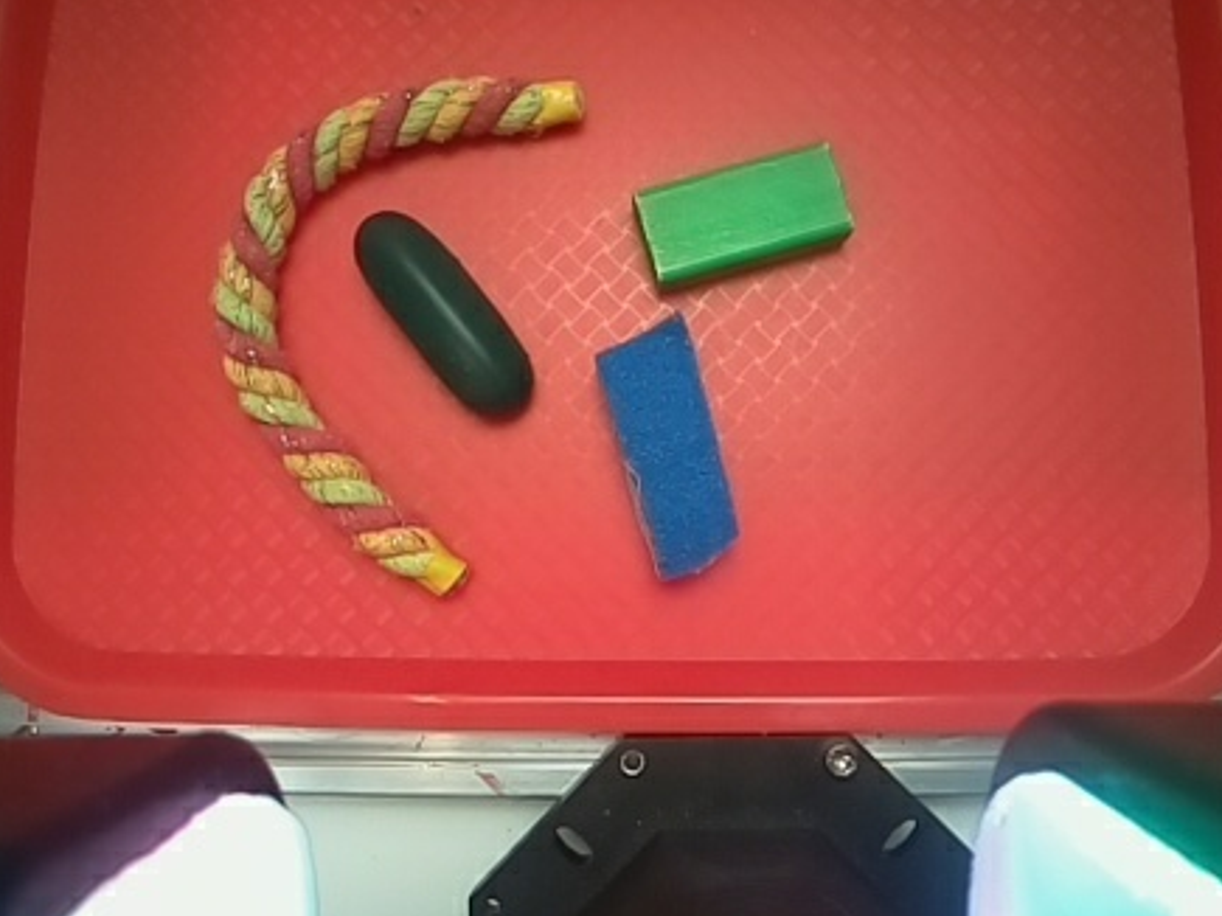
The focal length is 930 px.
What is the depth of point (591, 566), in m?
0.28
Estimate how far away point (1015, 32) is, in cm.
29.0
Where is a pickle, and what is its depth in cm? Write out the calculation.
Location: (442, 316)
Edges: (370, 217), (518, 411)
Apparent size = sqrt((518 - 370)^2 + (411 - 217)^2) = 244 px
True size ≈ 7.3 cm
Distance from the camera = focal length * true size / apparent size = 930 * 7.3 / 244 = 27.8 cm
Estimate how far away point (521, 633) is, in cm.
28.0
